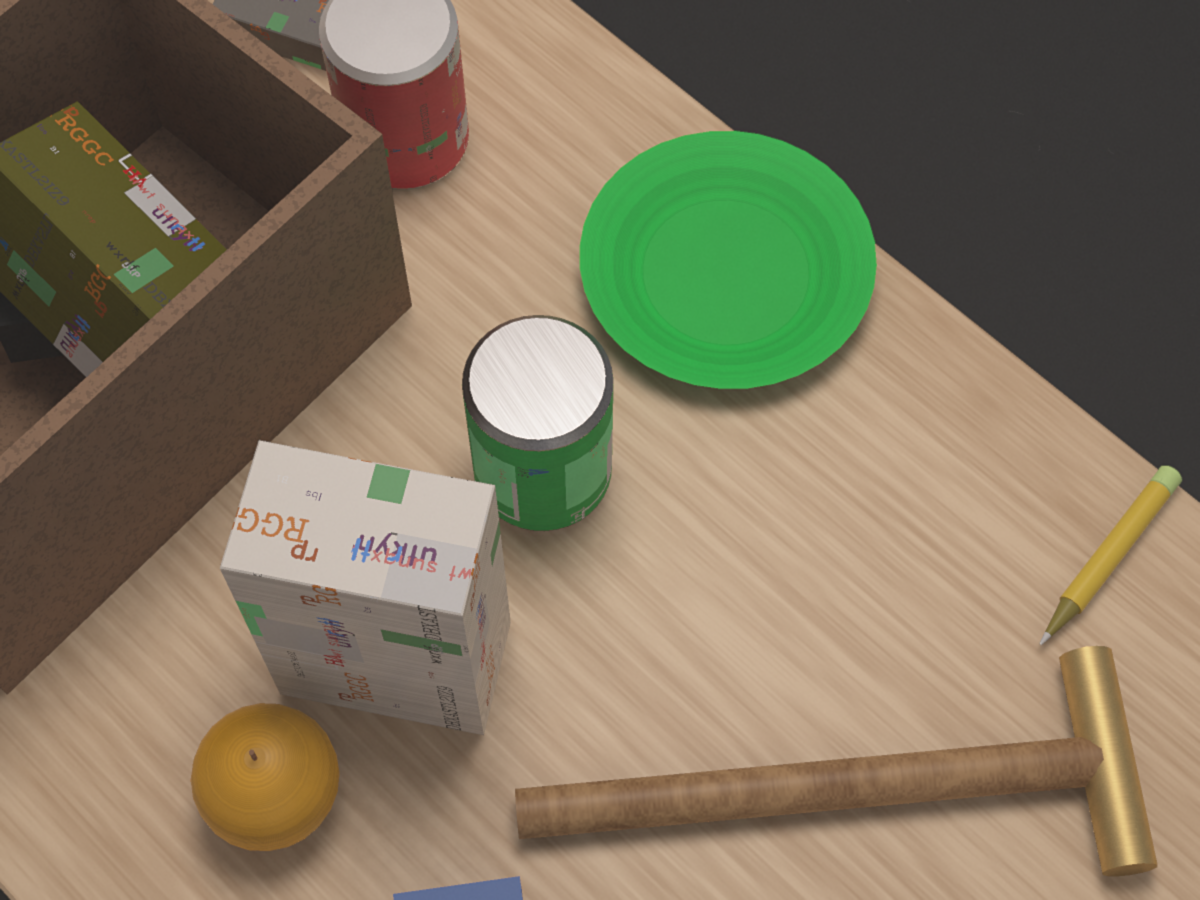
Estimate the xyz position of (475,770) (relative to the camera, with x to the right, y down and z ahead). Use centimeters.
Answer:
(-6.2, 16.1, 98.2)

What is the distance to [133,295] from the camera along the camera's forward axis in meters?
0.94

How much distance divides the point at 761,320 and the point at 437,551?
1.031ft

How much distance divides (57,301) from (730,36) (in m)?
1.34

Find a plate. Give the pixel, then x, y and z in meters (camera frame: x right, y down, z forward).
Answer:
[727,259], at (0.072, -0.107, 1.101)

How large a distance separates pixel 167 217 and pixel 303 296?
0.08 metres

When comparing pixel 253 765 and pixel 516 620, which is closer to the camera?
pixel 253 765

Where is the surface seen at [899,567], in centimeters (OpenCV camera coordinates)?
(15.7, 6.2, 102.8)

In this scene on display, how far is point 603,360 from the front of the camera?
37.64 inches

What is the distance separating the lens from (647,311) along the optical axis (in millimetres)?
1084

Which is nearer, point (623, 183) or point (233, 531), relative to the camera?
point (233, 531)

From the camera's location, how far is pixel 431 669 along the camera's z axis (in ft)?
2.97

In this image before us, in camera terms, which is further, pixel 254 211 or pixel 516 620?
pixel 254 211

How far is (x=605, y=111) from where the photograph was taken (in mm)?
1148

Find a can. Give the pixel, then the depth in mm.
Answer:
[540,420], 942 mm

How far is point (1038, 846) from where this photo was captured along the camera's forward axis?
3.172 ft

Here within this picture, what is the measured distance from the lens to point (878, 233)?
81.99 inches

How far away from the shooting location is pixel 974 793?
3.152ft

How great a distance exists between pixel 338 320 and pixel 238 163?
0.13m
